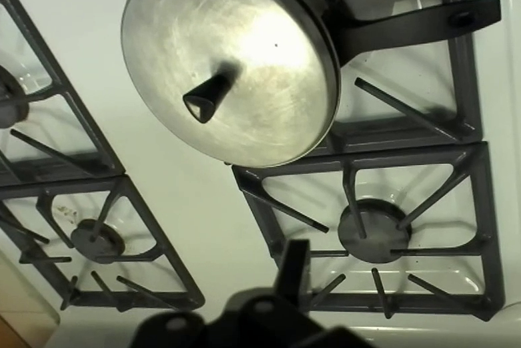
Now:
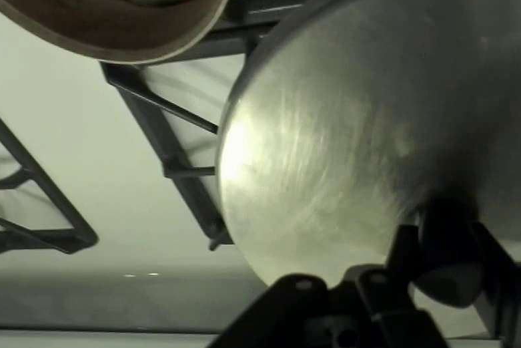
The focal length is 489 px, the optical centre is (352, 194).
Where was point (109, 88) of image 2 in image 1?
[238, 192]
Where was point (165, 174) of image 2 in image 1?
[270, 255]
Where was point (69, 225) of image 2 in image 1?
[184, 289]
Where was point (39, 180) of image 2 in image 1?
[169, 254]
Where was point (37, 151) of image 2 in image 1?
[170, 232]
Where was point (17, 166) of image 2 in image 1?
[153, 243]
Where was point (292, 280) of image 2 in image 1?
on the gripper
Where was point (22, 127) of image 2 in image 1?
[163, 215]
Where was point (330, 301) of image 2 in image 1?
on the gripper
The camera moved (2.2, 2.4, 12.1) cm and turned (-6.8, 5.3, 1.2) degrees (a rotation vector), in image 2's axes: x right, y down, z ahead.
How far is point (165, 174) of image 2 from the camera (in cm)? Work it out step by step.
Match in image 1: (270, 255)
Lens distortion: small
With the camera's turn undone = (270, 255) rotated by (6.8, -5.3, -1.2) degrees = (224, 199)
Shift in x = 224 - 165 = 59 px
Pixels from centre = 224 - 352 = -128 px
Depth = (focal length * move right - pixels from centre * move ahead) / shift = (489 * 2.2 - (-128) * 12.1) / 59 = (1075.8 - (-1548.8)) / 59 = 2624.6 / 59 = 44.5 cm
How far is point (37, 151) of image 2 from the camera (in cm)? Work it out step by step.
Match in image 1: (170, 232)
Lens distortion: small
With the camera's turn undone = (170, 232) rotated by (6.8, -5.3, -1.2) degrees = (117, 179)
Shift in x = 117 - 37 = 80 px
Pixels from centre = 117 - 352 = -235 px
Depth = (focal length * move right - pixels from centre * move ahead) / shift = (489 * 2.2 - (-235) * 12.1) / 80 = (1075.8 - (-2843.5)) / 80 = 3919.3 / 80 = 49.0 cm
